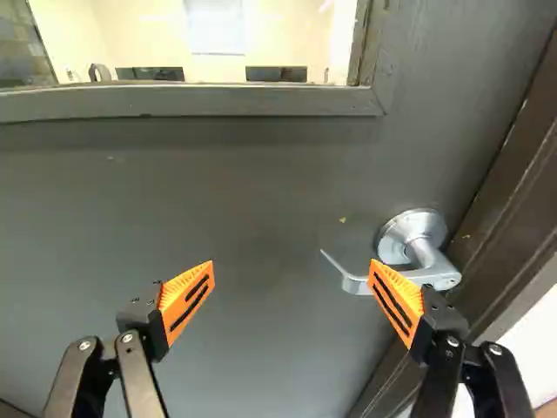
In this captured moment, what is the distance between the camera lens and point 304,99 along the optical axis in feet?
0.538

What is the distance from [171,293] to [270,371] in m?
0.411

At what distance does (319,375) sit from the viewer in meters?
0.471

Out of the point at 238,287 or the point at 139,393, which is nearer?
the point at 139,393

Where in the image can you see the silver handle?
[405,277]

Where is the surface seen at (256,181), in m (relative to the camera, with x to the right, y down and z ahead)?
(-0.029, -0.037, 0.208)

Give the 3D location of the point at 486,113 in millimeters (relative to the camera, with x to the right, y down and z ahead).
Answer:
(189, -98, 189)

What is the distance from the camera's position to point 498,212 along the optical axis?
213mm

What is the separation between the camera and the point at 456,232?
10.38 inches

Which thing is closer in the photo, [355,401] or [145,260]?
[145,260]

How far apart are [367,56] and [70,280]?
1.339 feet

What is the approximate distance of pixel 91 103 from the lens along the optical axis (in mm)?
153

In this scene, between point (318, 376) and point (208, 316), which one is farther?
point (318, 376)

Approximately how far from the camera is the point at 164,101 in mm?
156

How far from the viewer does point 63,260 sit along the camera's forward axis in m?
0.239

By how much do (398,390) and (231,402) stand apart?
393 mm

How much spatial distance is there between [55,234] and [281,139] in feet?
0.872

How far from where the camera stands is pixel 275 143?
189mm
